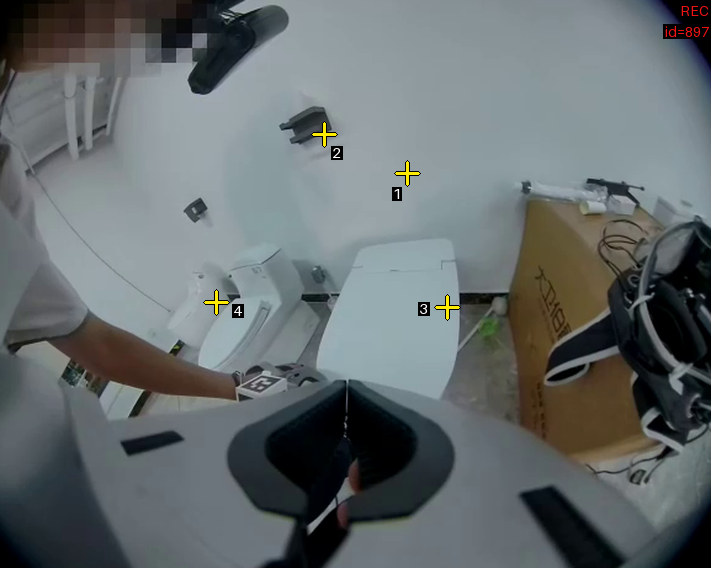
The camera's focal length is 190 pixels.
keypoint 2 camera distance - 0.64 m.
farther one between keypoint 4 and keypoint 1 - Keypoint 4.
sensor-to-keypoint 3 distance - 0.49 m.
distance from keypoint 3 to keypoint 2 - 0.79 m.
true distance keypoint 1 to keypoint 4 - 1.78 m.
